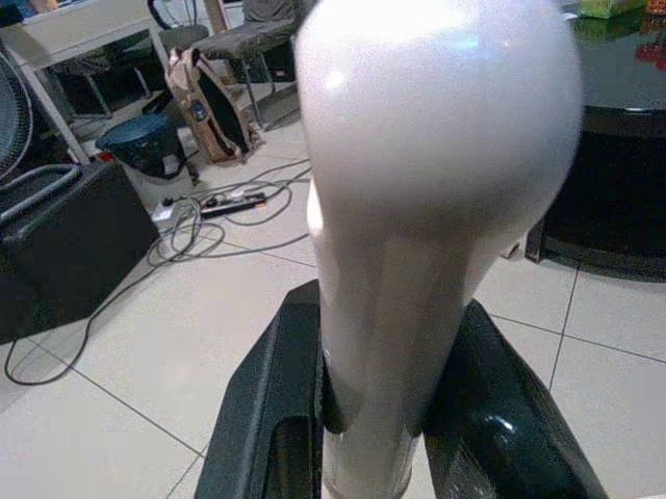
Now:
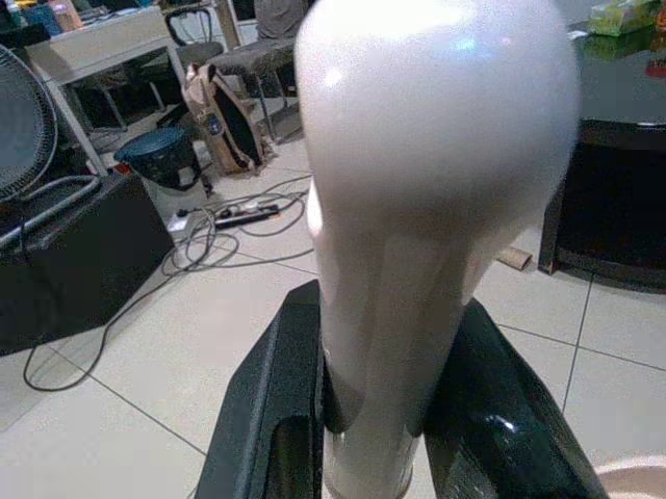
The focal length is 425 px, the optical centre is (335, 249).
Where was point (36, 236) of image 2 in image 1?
[14, 228]
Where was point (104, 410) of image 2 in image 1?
[88, 403]
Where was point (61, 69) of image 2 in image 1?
[37, 53]
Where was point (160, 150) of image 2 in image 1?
[144, 137]
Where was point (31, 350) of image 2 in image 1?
[12, 344]
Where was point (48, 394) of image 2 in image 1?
[30, 388]
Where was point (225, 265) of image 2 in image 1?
[211, 255]
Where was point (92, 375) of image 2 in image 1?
[75, 369]
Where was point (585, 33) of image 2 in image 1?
[575, 16]
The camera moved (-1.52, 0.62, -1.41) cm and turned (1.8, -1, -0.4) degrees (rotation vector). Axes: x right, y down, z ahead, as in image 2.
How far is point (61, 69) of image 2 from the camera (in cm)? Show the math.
Match in image 1: (37, 53)
Lens distortion: small
Corrected for the turn = (37, 53) rotated by (-1.8, 1, 0.4) degrees = (53, 69)
Parallax in x = 53 − 61 = -8 px, too small to triangulate
Depth ≈ 126.0 cm
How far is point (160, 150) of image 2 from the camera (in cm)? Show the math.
Match in image 1: (144, 137)
Lens distortion: small
Corrected for the turn = (144, 137) rotated by (-1.8, 1, 0.4) degrees = (155, 151)
Parallax in x = 155 − 160 = -5 px, too small to triangulate
Depth ≈ 139.8 cm
